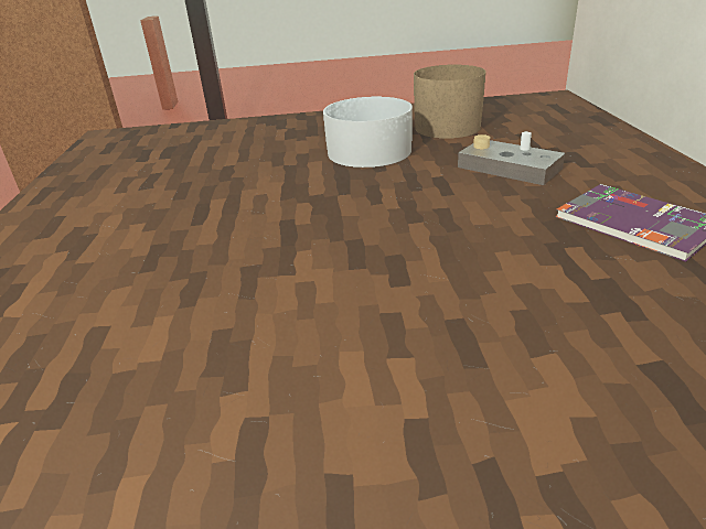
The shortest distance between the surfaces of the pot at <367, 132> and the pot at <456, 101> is 2 inches.
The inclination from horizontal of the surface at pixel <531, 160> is 3°.
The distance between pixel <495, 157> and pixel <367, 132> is 9 inches.
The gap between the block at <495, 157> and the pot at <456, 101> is 4 inches.
